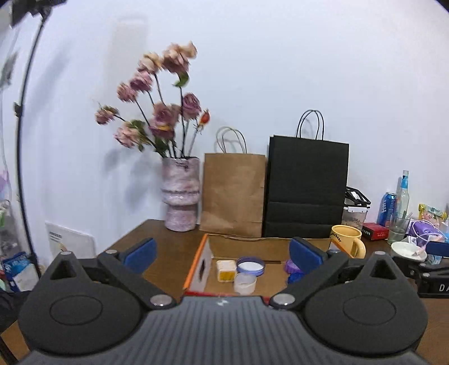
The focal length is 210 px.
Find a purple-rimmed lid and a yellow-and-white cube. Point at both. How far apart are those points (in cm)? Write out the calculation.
Purple-rimmed lid: pixel (250, 265), depth: about 46.1 cm
Yellow-and-white cube: pixel (226, 270), depth: about 40.3 cm
Difference in the image plane: about 5.9 cm
Depth difference = 46.1 - 40.3 = 5.8 cm
Distance = sqrt(difference in the image plane^2 + depth difference^2) = sqrt(5.9^2 + 5.8^2) = 8.3 cm
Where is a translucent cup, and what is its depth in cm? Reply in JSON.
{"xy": [245, 283], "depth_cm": 37.3}
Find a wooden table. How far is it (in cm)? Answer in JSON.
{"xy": [168, 253], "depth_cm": 52.0}
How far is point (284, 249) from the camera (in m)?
0.487
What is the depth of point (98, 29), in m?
0.676
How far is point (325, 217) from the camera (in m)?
0.596
